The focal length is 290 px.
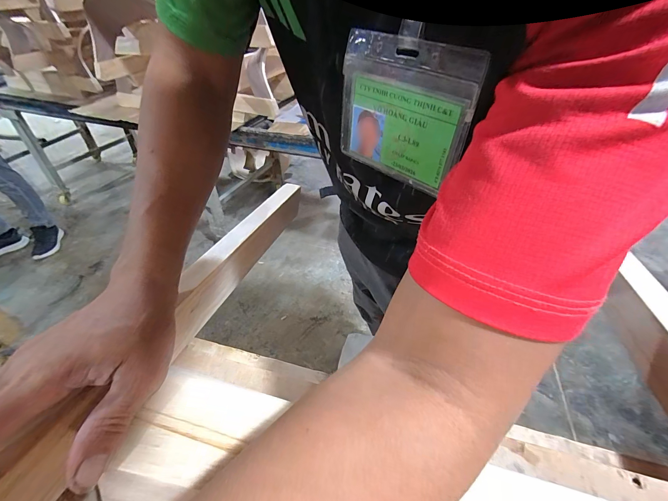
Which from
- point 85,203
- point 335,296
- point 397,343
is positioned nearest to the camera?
point 397,343

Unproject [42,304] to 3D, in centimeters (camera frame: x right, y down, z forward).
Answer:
(-154.7, 28.9, 156.1)

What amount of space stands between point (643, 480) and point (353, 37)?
0.379 m

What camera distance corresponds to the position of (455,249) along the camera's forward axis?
127 mm

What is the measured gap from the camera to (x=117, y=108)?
56.15 inches

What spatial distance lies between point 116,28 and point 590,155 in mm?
1634

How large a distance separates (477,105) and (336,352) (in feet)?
3.839

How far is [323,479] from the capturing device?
0.367 feet

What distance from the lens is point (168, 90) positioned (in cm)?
28.9

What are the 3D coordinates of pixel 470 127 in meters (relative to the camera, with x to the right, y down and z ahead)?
(0.074, -0.067, 0.160)

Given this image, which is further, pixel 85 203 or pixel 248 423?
pixel 85 203

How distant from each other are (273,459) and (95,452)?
14.2cm

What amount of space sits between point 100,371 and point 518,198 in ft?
0.870

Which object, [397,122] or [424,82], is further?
[397,122]

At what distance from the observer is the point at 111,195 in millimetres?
2323

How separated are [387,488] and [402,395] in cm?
3.3

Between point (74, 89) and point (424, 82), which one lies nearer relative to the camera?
point (424, 82)

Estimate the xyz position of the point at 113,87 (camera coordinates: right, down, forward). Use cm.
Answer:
(-112.4, -83.1, 149.9)

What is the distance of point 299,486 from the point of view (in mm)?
112

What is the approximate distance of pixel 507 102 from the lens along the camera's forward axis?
126mm

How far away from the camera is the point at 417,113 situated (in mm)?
181

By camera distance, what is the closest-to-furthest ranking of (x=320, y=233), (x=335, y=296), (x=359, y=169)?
1. (x=359, y=169)
2. (x=335, y=296)
3. (x=320, y=233)

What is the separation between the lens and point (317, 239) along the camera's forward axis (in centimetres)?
180.6
